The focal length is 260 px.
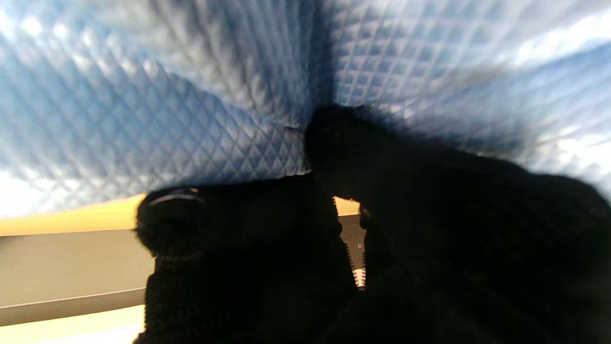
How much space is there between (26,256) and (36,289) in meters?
0.06

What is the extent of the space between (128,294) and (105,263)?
6.8 centimetres

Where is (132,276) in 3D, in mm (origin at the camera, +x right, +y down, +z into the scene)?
(-310, 188, 457)

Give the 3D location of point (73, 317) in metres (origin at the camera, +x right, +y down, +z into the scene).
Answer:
(-0.376, 0.236, 0.410)

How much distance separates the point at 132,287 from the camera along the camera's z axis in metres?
0.45

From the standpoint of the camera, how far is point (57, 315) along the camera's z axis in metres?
0.41

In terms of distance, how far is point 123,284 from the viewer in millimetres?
451

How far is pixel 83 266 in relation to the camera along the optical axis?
0.44 metres

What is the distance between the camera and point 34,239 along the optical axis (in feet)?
1.44

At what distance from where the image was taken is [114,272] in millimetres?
452

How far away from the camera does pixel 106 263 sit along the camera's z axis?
453 mm

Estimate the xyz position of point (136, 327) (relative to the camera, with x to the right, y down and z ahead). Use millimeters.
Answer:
(-281, 257, 423)

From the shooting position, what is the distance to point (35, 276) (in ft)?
1.40

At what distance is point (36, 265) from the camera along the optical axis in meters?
0.43
